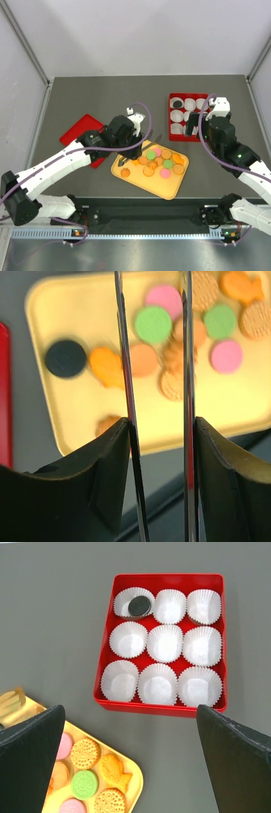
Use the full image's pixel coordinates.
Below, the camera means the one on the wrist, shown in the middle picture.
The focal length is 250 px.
camera range to the tray at x=239, y=403 = 0.342 meters
the cookies at x=153, y=324 physical width = 0.044 meters
the cookies at x=153, y=324 distance from viewpoint = 0.290 meters
